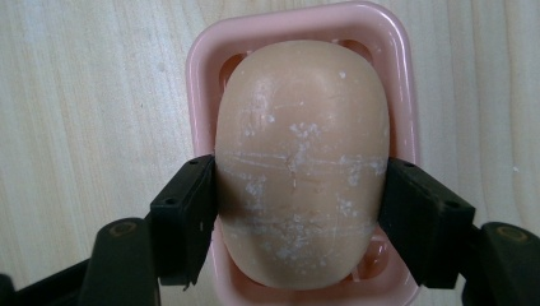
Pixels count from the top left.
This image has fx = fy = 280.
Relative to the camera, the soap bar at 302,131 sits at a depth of 3.0 inches.
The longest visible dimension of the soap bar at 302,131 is 3.0 inches.
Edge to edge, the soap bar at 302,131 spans 2.0 inches.
